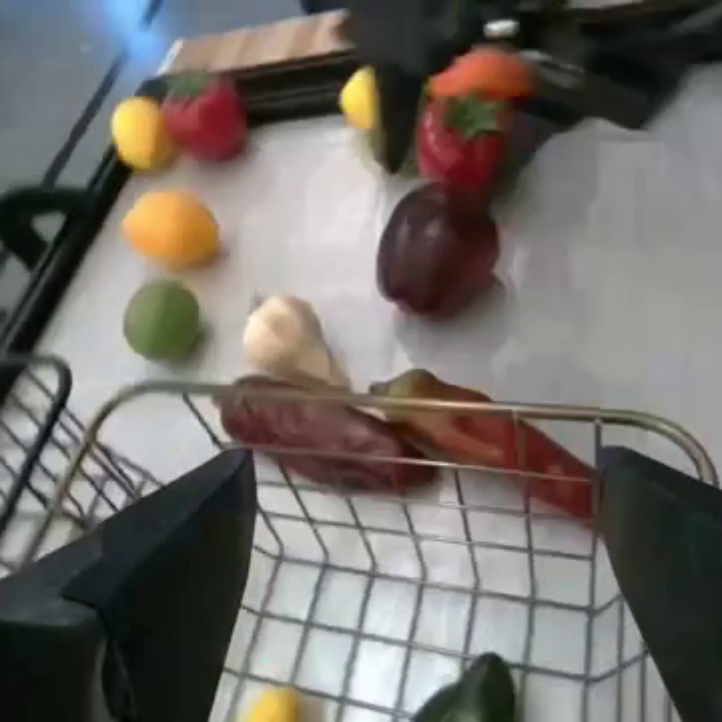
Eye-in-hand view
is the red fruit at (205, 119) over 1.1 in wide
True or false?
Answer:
True.
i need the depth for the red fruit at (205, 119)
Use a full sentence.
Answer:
The red fruit at (205, 119) is at a depth of 20.8 in.
